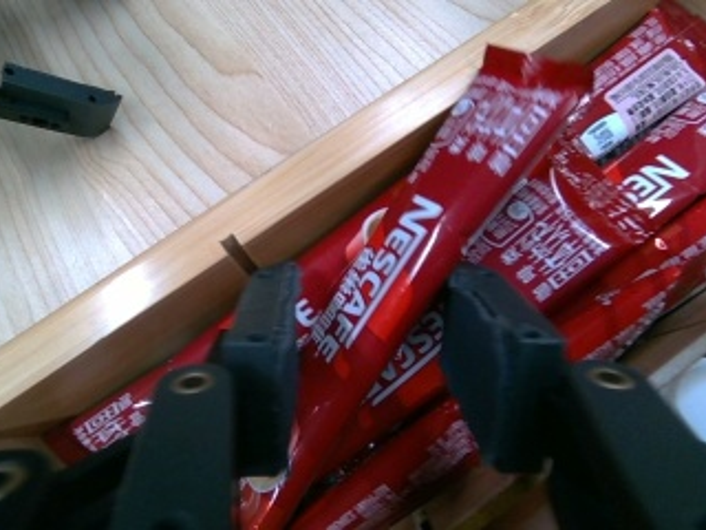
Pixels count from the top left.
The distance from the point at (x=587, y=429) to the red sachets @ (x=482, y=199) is forty millimetres.
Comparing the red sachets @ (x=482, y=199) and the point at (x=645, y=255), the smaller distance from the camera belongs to the red sachets @ (x=482, y=199).
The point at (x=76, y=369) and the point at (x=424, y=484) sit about eighty millimetres from each other.
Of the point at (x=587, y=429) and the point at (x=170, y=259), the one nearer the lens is the point at (x=587, y=429).
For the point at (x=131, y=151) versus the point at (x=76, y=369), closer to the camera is the point at (x=76, y=369).
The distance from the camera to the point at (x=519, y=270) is one hundred one millimetres.
